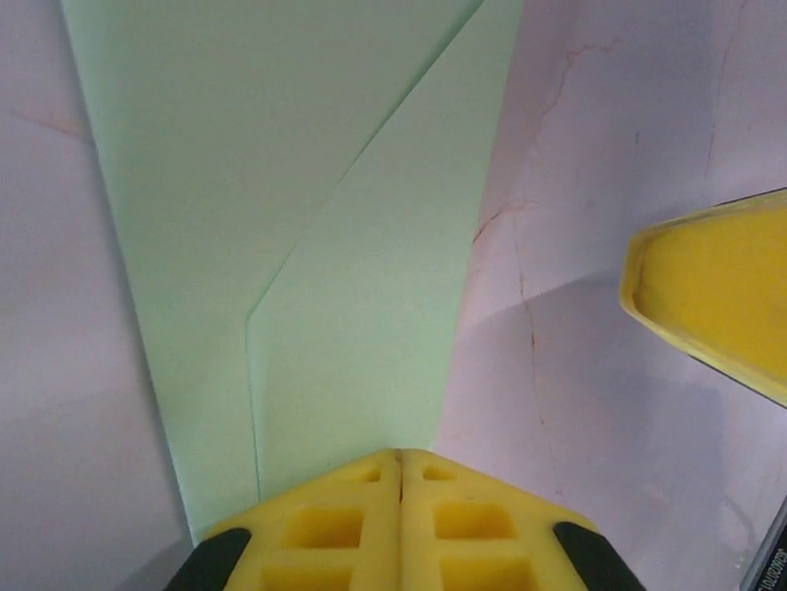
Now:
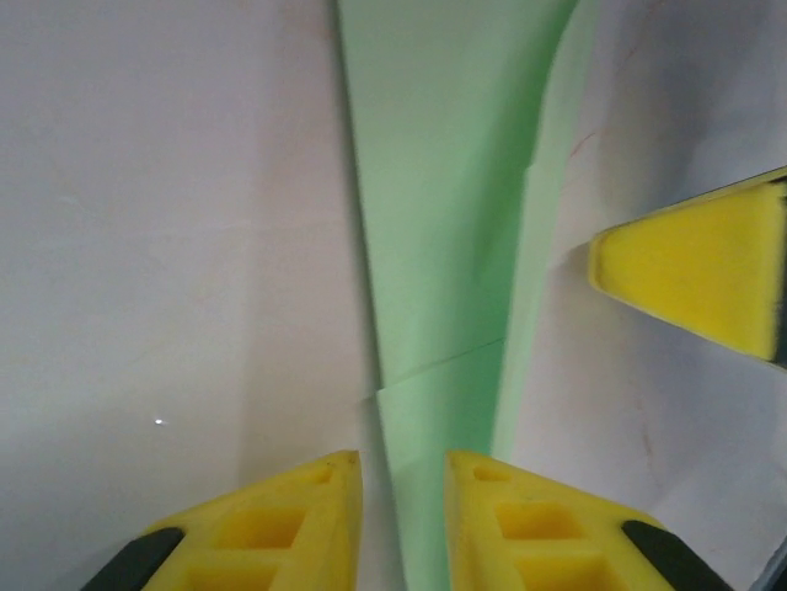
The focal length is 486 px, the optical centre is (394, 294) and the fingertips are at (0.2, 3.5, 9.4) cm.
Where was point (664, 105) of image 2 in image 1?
[593, 167]
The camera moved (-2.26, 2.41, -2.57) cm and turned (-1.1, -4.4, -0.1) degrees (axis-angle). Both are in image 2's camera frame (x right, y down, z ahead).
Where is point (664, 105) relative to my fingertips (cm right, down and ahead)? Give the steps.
In image 1: (593, 167)
Lens distortion: small
Without the rotation = (593, 167) rotated by (1.1, 4.4, 0.1) degrees = (640, 153)
Disparity in y = 153 - 105 = 48 px
Pixels from centre = 153 - 294 = -141 px
Depth = (focal length × move down - pixels from centre × move ahead) / disparity = (486 × 2.41 - (-141) × (-2.57)) / 48 = (1171.26 - 362.37) / 48 = 808.89 / 48 = 16.9 cm
Right of the camera ≈ 9.6 cm
Down from the camera ≈ -6.6 cm
Offset = (right, down, depth) - fingertips = (9.6, -6.6, 16.9) - (0.2, 3.5, 9.4) = (9.4, -10.1, 7.5) cm
Between the fingers? no
